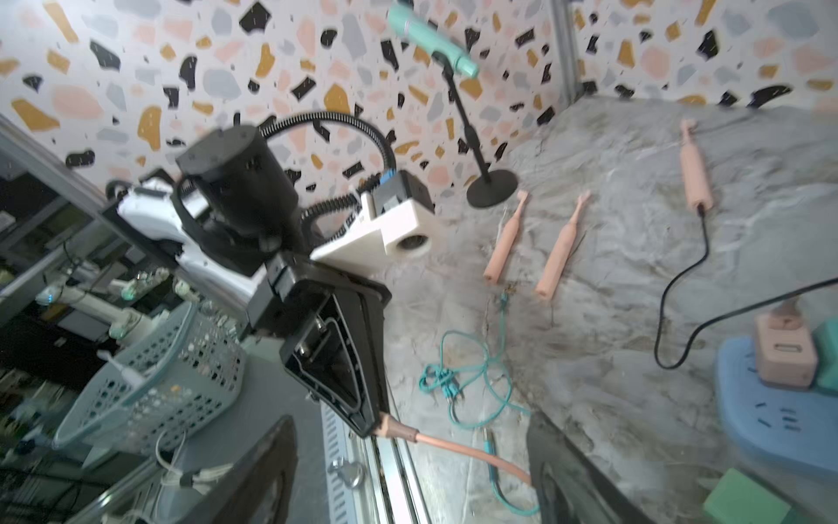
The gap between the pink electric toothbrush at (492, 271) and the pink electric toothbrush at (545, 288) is 71 mm.
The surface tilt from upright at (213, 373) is 5°.
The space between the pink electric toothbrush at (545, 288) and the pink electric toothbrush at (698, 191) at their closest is 117 mm.
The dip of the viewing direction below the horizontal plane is 37°.
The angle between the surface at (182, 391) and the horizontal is 87°.
